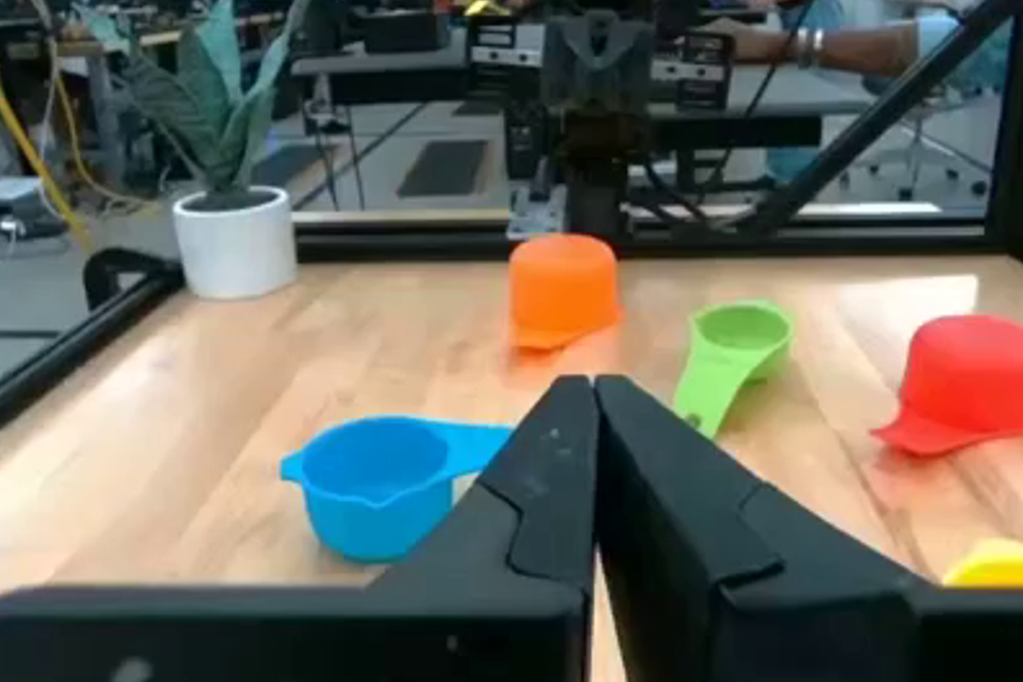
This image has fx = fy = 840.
Q: To reach the orange cup near column 564, row 264 in this image, which way should the red cup near column 977, row 368 go vertically?
A: Up.
Q: Is the measured width of the orange cup near column 564, row 264 below 0.1 m?
A: Yes.
Q: Camera directions only: what left/right, up/down and forward/back move takes the light blue cup near column 373, row 468 to the orange cup near column 564, row 264?
A: 0.104 m to the right; 0.104 m up; 0.178 m forward.
Q: In the wrist camera image, does the red cup near column 977, row 368 need to be moved right or left to be at the light blue cup near column 373, row 468?
A: Left.
